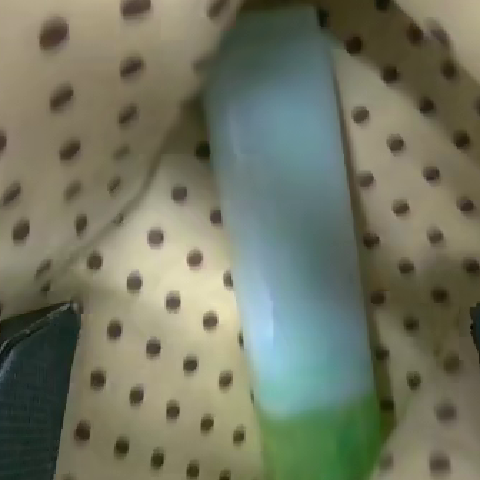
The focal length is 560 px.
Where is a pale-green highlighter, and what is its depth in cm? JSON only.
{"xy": [293, 297], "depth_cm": 11.1}
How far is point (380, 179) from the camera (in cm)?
11.9
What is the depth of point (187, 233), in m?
0.12
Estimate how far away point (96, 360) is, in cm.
11.8
